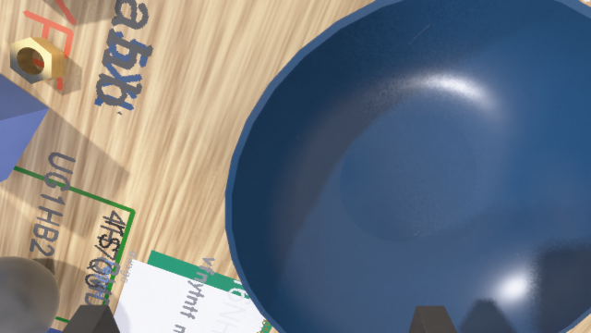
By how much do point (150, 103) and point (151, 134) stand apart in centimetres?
1.7

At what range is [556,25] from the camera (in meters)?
0.130

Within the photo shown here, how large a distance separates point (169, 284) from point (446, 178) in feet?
0.602

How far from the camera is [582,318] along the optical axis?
0.543 feet

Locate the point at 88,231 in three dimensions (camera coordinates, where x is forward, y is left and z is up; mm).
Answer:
(205, 126, -40)

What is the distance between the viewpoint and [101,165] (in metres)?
0.191

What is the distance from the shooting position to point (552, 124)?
0.165m

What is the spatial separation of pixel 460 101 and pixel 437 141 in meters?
0.024

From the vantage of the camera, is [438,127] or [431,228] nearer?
[438,127]

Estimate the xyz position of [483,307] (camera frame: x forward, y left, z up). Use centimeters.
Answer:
(19.2, -10.7, -8.0)

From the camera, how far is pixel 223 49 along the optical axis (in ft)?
0.559

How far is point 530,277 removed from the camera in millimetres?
185

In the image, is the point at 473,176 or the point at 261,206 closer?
the point at 261,206

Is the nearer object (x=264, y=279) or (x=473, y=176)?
(x=264, y=279)

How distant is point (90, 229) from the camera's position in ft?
0.671

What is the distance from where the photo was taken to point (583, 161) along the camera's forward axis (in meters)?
0.164

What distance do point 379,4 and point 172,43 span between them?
0.105 meters
